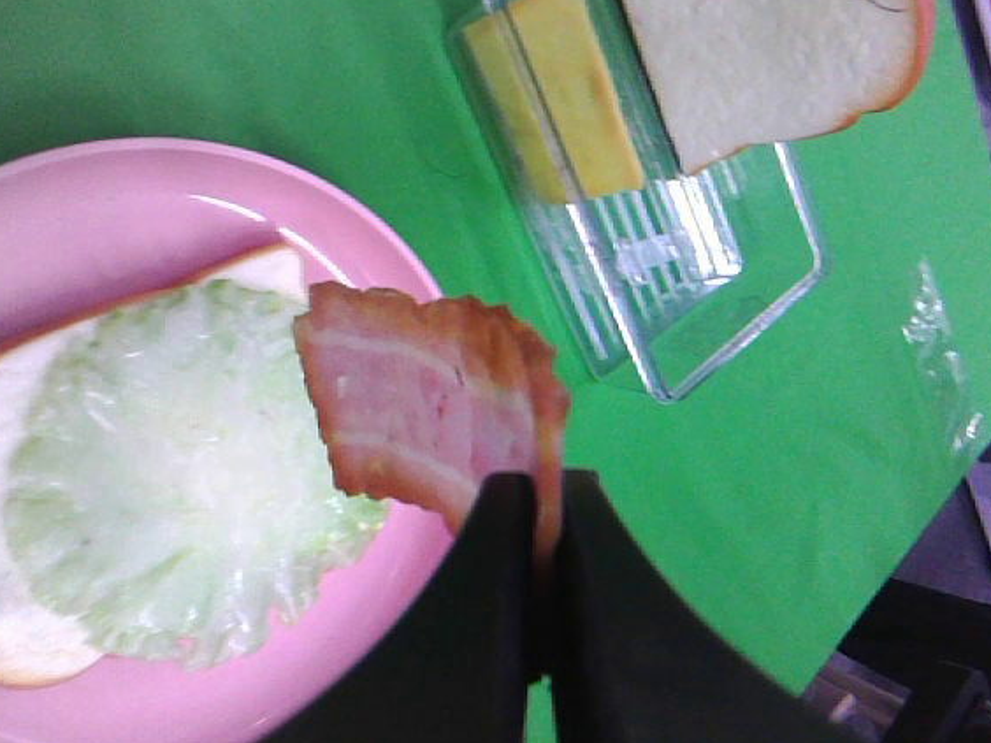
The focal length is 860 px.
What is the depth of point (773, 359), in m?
0.496
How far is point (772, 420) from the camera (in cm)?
49.2
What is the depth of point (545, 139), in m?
0.342
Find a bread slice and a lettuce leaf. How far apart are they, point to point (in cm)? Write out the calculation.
Bread slice: pixel (11, 434), depth ≈ 24.4 cm
Lettuce leaf: pixel (167, 448), depth ≈ 26.5 cm
Gap in the image plane ≈ 3.5 cm
Depth gap = 26.5 − 24.4 = 2.1 cm
Total distance = √(gap in the image plane² + depth gap²) = √(3.5² + 2.1²) = 4.1 cm
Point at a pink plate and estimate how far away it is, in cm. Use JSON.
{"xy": [153, 187], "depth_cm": 28.0}
